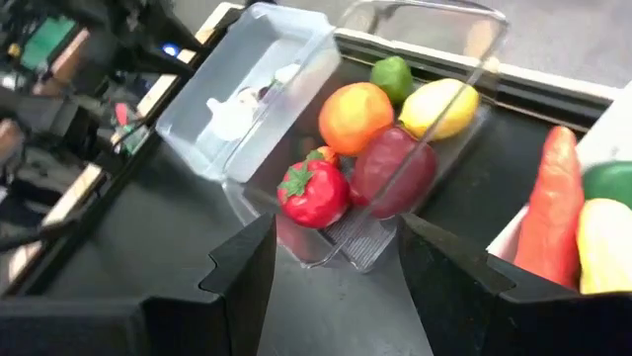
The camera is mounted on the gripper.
Suppose you drive the end effector forward by 0.3 metres. Would you still come up short of the strawberry at (312, 194)?
A) No B) Yes
A
Is the separation between the carrot at (549, 203) and the tool tip below 0.06 metres?
A) No B) Yes
A
Sideways, where's the green pepper at (607, 183) compared to the fingertips?
A) 0.16 metres left B) 0.16 metres right
B
Would the gripper still be short of the green pepper at (607, 183) after advancing 0.04 metres in the direction it points?
A) No B) Yes
B
Gripper aimed at the strawberry at (312, 194), within 0.039 metres?
A) Yes B) No
B
